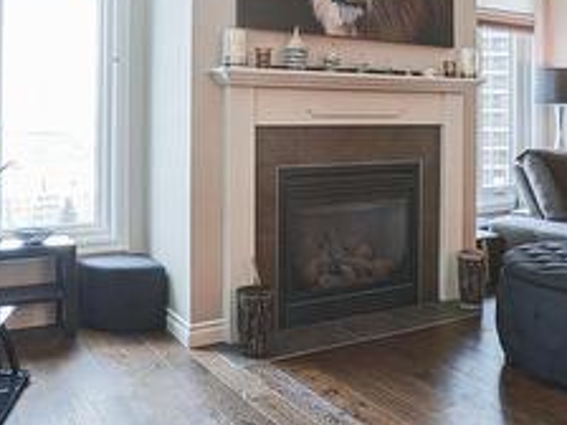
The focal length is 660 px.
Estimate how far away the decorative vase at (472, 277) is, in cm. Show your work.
Edges: (471, 249), (473, 306)
Physical size ≈ 34.2 cm
Size in pixels = √((473 − 471)² + (306 − 249)²) = 57 px
Distance = focal length × physical size ÷ size in pixels = 660 × 34.2 ÷ 57 = 396.0 cm
